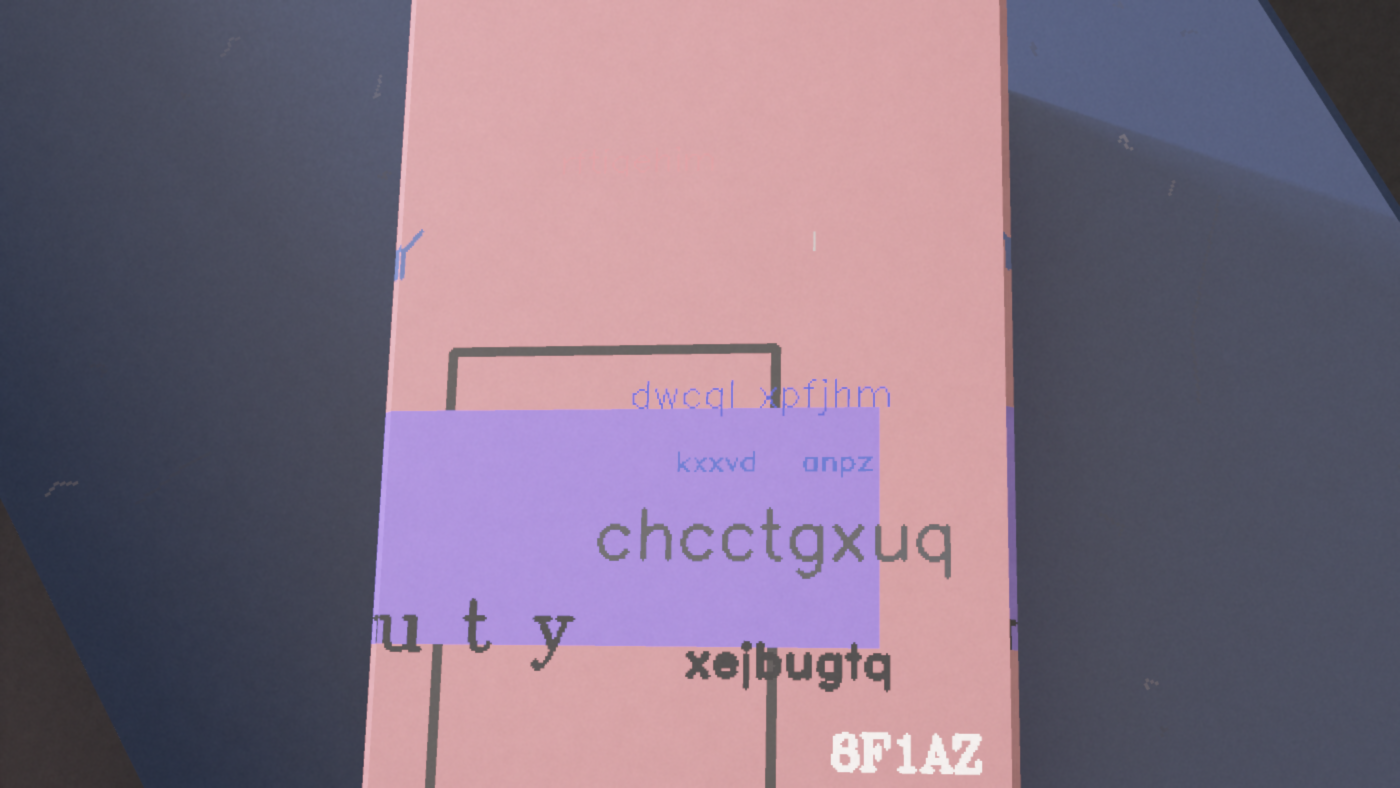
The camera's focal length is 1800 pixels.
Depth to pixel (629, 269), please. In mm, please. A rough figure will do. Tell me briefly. Looks like 188 millimeters.
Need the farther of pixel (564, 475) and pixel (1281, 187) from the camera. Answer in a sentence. The farther one is pixel (1281, 187).
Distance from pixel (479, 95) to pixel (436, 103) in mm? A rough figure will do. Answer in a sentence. I get 5 millimeters.
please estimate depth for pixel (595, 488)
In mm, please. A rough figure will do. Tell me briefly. Estimated at 183 millimeters.
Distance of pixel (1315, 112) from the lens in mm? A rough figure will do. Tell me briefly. Depth: 262 millimeters.
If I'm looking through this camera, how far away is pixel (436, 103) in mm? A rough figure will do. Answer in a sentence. The depth is 196 millimeters.
